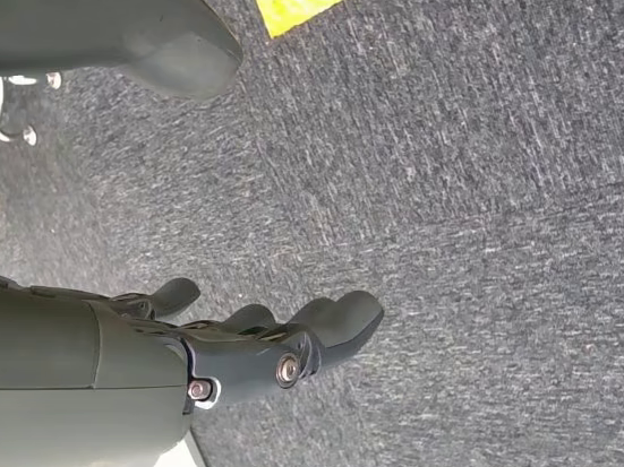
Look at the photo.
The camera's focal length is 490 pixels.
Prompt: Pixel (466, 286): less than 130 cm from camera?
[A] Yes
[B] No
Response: A

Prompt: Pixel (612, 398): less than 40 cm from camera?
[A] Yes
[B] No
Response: B

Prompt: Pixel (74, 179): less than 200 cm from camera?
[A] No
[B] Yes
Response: B

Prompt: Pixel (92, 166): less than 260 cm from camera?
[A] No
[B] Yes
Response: B

